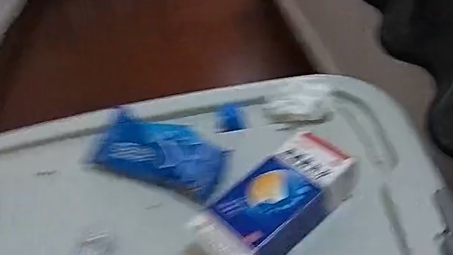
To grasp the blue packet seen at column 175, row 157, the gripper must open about 4.9 centimeters.
